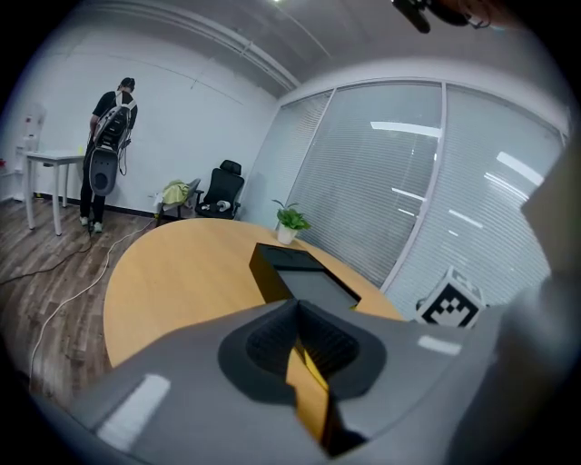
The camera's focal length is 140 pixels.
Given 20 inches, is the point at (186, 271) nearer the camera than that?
yep

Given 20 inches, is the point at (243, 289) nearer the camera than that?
yep

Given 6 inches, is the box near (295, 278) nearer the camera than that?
nope

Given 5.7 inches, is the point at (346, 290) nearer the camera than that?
nope

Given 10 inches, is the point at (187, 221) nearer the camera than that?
nope

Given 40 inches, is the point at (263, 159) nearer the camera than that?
nope

